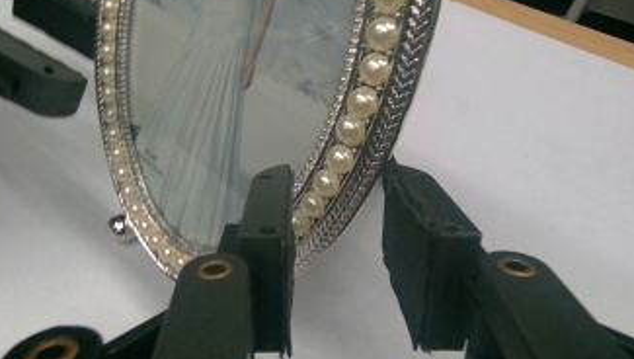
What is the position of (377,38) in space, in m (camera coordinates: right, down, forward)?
(0.012, -0.028, 0.085)

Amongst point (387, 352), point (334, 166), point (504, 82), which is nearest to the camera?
point (334, 166)

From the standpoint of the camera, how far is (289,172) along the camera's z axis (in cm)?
9.6

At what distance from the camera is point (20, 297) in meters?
0.159

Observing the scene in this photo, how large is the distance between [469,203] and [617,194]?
8.7 centimetres

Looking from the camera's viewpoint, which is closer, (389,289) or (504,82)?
(389,289)

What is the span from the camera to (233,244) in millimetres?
78

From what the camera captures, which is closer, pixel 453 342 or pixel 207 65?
pixel 453 342

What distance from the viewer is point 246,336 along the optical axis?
5.5 cm

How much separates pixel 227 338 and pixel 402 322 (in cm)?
12.9

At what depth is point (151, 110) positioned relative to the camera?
0.157 meters

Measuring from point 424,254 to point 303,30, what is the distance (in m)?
0.073

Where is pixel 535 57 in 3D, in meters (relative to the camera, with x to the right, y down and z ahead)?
(0.167, -0.093, 0.327)

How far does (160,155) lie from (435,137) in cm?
15.9

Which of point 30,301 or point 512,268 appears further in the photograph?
point 30,301

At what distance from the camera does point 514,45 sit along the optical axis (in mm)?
336

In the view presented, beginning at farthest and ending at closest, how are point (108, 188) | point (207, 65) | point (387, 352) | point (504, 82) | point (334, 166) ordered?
point (504, 82)
point (108, 188)
point (387, 352)
point (207, 65)
point (334, 166)

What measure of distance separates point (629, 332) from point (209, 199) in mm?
176

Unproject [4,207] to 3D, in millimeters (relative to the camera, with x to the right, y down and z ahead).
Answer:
(-141, 13, 186)

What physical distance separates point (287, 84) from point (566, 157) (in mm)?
198

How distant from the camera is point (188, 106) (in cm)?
14.7

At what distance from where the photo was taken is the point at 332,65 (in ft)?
0.308

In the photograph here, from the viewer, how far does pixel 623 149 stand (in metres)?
0.261
